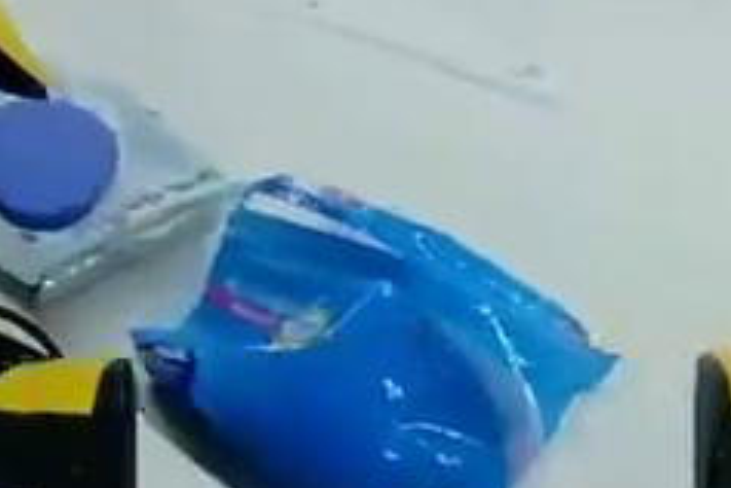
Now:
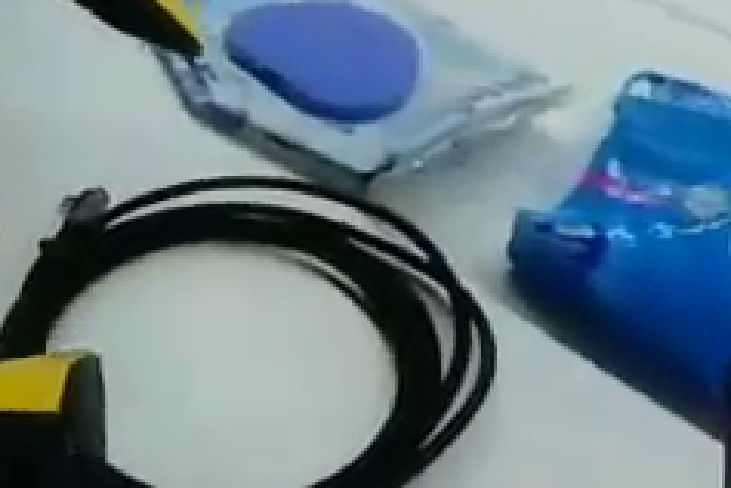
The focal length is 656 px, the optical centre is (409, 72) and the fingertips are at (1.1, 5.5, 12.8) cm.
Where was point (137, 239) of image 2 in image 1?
out of view
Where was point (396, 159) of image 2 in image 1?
[52, 273]
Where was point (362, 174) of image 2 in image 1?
[30, 287]
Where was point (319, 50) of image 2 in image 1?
[25, 156]
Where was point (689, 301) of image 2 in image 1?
[286, 422]
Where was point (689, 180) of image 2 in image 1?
[301, 297]
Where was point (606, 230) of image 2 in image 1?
[196, 353]
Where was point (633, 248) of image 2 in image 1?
[223, 372]
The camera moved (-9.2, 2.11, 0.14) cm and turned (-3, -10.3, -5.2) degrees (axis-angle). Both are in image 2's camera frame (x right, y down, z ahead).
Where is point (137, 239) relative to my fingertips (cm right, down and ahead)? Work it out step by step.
Same point in image 1: out of view, so can't triangulate
Estimated depth ~ 19.6 cm
Right of the camera ~ -8.9 cm
Down from the camera ~ 5.4 cm
Offset = (right, down, depth) - fingertips = (-8.9, 5.4, 19.6) - (1.1, 5.5, 12.8) = (-10.0, -0.1, 6.8) cm
Between the fingers? no
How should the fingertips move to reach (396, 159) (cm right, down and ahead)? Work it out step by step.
Same point in image 1: (52, 273)
Lens distortion: too large to triangulate
Estimated depth ~ 22.1 cm
Right of the camera = (x - centre x) * depth / focal length = (396 - 409) * 22.1 / 656 = -0.4 cm
Down from the camera = (y - centre y) * depth / focal length = (159 - 72) * 22.1 / 656 = 2.9 cm
Offset = (right, down, depth) - fingertips = (-0.4, 2.9, 22.1) - (1.1, 5.5, 12.8) = (-1.5, -2.6, 9.3) cm
Between the fingers? no
